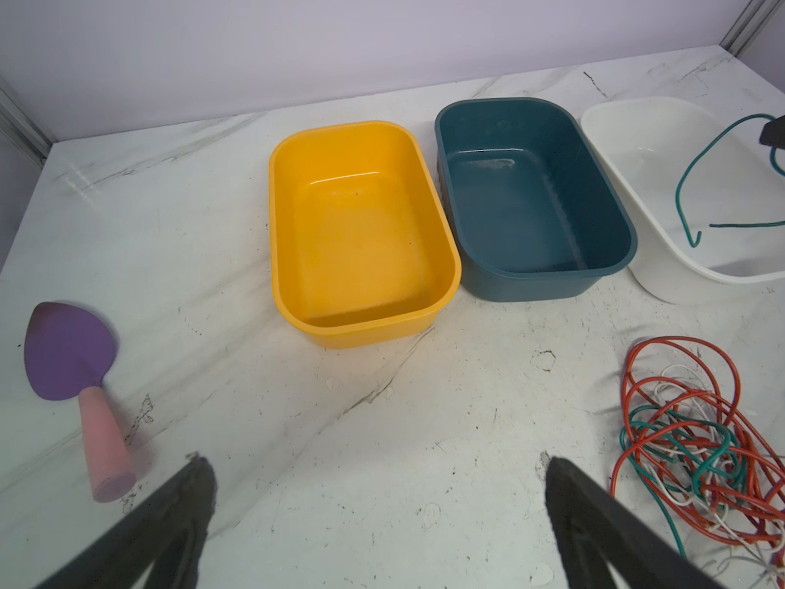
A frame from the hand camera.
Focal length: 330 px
Operator: To reach the pink handle from the image centre, should the gripper move away from or towards the image's left edge?
Robot: towards
Operator: Judging by the camera image, is 'the gripper is not to the right of the pink handle' true or false?
Robot: false
